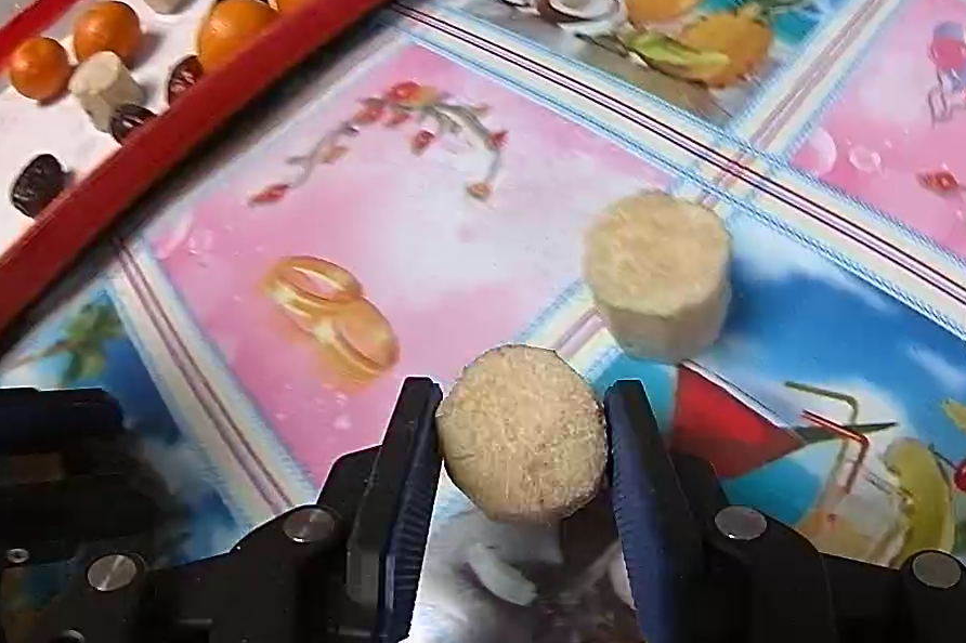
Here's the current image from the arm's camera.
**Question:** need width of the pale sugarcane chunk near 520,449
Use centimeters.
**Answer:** For the pale sugarcane chunk near 520,449, the width is 3.2 centimeters.

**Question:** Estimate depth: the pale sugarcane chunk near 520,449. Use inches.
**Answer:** From the viewpoint of this photo, the pale sugarcane chunk near 520,449 is 4.2 inches away.

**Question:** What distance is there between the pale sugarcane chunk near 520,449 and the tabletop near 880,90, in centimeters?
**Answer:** In the real scene, the pale sugarcane chunk near 520,449 and the tabletop near 880,90 are separated by 17.0 centimeters, point to point.

